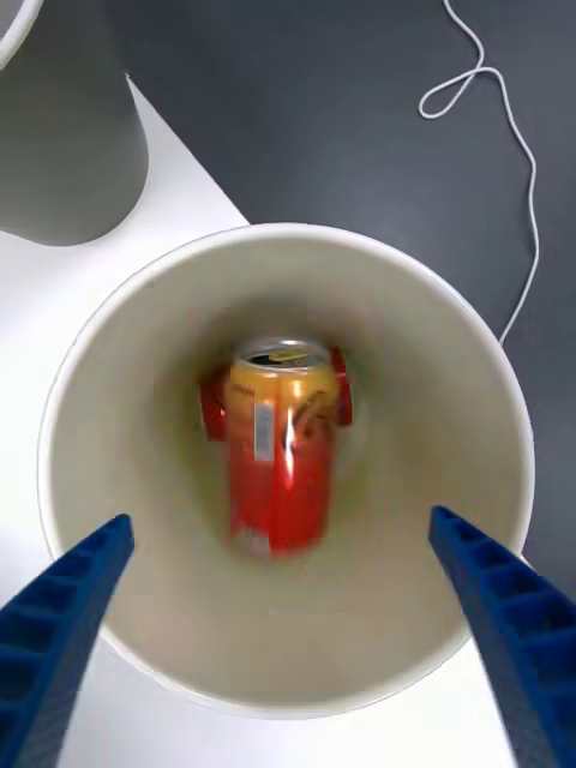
<question>Quick one: depth of the cup located at (432,401)? No need to be exact. Tell me briefly.</question>
<answer>Around 11 inches.</answer>
<question>Tell me the width of the cup located at (432,401) in the real world. No need to be exact. Tell me briefly.</question>
<answer>8 inches wide.</answer>
